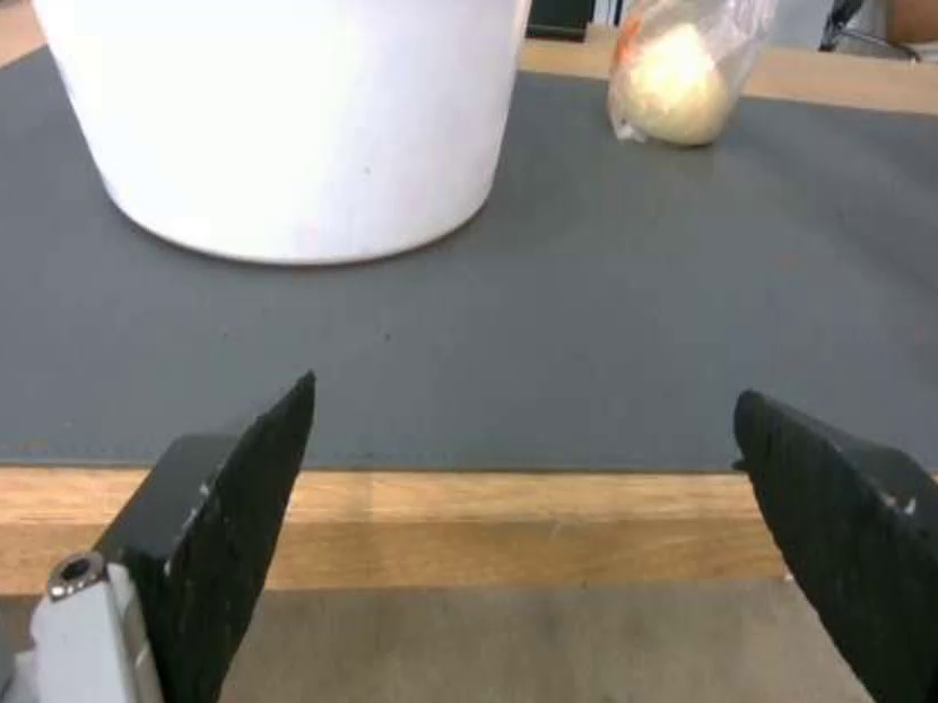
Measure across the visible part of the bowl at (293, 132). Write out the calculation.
Real span ≈ 17.1 cm
Edge pixels: (81, 132), (504, 132)
Apparent span = 504 - 81 = 423 px
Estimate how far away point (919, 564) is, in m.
0.08
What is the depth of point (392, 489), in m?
0.15
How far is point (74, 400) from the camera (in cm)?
16.1
